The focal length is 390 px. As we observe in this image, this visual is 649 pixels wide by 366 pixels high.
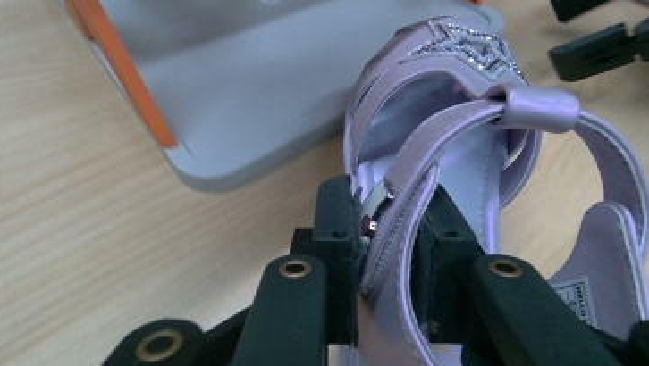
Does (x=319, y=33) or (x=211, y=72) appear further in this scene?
(x=319, y=33)

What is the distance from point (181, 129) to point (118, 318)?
0.09 m

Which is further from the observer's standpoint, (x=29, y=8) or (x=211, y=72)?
(x=29, y=8)

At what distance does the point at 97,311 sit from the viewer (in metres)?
0.15

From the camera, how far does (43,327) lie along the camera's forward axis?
15.0 centimetres

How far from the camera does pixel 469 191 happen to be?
129 mm

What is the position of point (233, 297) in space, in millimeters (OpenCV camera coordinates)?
(-37, 46, 158)

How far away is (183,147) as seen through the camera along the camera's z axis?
0.19 metres

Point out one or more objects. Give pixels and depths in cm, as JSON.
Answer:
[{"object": "glitter star", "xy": [458, 47], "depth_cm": 12.3}]

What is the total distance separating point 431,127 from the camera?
8.8 cm

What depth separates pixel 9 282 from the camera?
0.526 ft

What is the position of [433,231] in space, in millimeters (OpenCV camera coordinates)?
(22, 10, 78)

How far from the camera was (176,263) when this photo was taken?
16.6 cm

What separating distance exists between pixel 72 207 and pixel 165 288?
6.4 cm

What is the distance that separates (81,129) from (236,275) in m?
0.12

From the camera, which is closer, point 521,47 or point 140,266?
point 140,266

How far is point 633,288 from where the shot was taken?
0.09 metres

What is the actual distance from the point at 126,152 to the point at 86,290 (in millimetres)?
73
